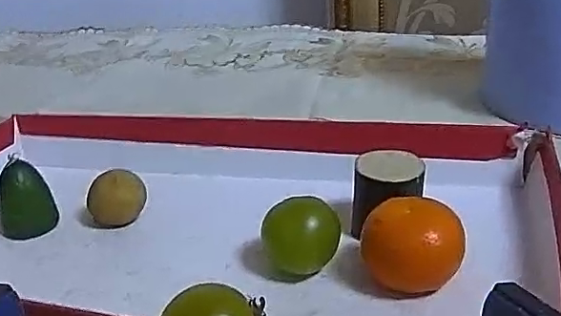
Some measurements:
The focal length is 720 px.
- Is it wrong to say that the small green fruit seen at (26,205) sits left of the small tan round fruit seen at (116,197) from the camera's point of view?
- no
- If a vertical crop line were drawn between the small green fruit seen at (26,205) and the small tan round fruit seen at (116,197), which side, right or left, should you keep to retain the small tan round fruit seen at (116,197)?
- right
